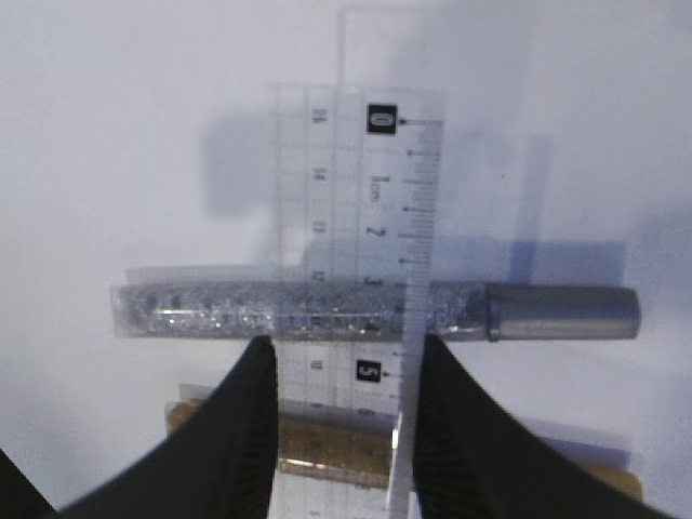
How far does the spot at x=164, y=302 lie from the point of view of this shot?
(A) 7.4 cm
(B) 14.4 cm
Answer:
(B) 14.4 cm
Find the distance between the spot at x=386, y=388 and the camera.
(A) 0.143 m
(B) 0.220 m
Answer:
(A) 0.143 m
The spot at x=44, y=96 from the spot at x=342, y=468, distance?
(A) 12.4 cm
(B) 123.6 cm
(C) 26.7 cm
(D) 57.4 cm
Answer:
(A) 12.4 cm
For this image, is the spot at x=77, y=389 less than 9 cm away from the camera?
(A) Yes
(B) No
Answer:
(B) No
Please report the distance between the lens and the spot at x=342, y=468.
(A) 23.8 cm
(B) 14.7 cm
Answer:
(B) 14.7 cm
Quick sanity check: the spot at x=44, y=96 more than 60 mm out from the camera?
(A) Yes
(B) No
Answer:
(A) Yes
